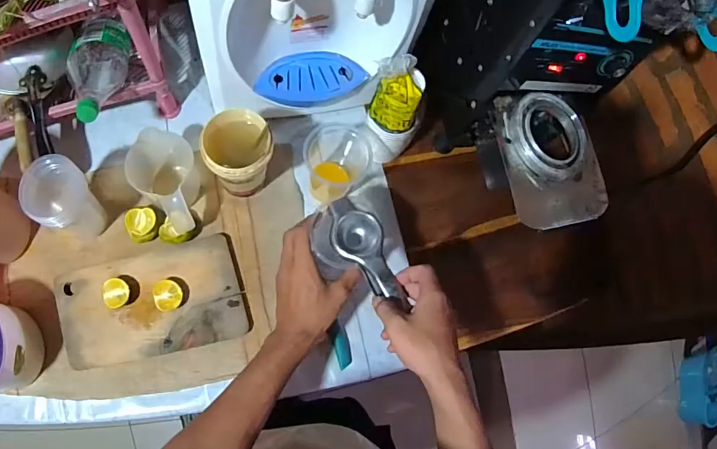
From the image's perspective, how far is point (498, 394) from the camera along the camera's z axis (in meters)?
1.435

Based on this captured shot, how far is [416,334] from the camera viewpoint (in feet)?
1.406

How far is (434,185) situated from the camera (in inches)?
27.90

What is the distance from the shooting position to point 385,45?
1.947 feet

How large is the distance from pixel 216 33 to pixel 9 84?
1.184 feet

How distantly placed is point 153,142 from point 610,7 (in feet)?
2.041

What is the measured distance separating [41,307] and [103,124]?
0.324m

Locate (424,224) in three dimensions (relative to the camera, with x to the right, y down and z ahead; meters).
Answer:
(0.106, 0.000, 0.700)

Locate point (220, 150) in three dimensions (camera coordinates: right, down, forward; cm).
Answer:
(-18.1, -9.7, 55.7)

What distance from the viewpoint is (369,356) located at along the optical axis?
25.09 inches

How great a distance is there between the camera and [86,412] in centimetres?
52.4

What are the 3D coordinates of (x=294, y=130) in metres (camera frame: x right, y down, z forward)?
(-0.104, -0.153, 0.708)

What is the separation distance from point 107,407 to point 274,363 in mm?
305

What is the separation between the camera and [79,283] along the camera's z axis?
1.831 ft

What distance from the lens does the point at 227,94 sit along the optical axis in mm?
587

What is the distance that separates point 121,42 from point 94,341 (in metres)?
0.440

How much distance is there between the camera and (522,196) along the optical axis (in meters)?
0.565

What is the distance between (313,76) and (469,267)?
379 mm
